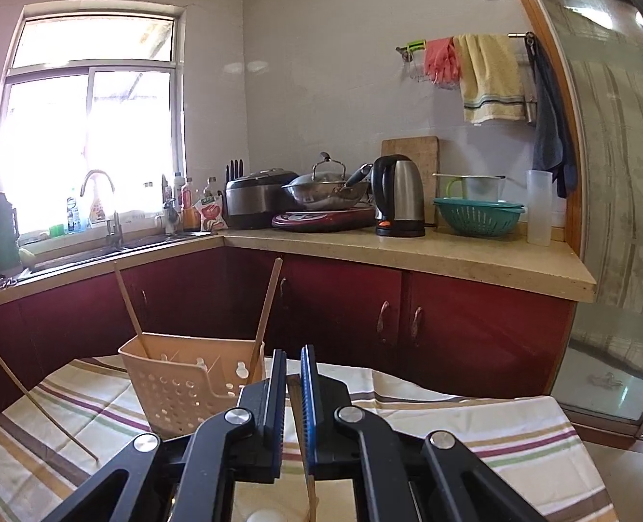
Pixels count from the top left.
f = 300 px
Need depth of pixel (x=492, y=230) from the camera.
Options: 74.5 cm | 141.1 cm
74.5 cm
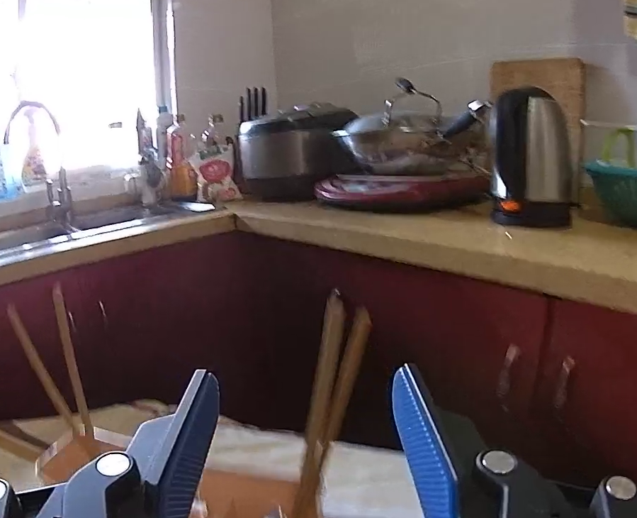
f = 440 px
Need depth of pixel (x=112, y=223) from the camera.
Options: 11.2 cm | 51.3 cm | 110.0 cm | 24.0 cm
110.0 cm
